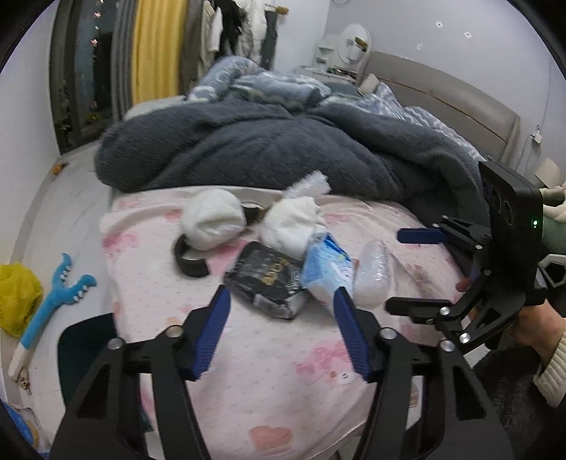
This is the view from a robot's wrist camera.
How much distance separates the camera from the spot at x=141, y=142 in cm? 23.9
What's the z-distance of the spot at x=341, y=278 from the camera in cm? 18.9
For the log: distance between the spot at x=141, y=142 and the spot at x=192, y=161 in cm? 8.5
Please tell me the depth of the spot at x=175, y=283 as seen from the camera. Give it in cm. 18.5
what is distance of the spot at x=329, y=63 to the camera
Give it in cm. 188.7
Give me the range from the camera to the spot at x=192, y=161. Give it in cm. 27.7
Depth-wise, the spot at x=221, y=122 or the spot at x=394, y=309: which comes first? spot at x=394, y=309
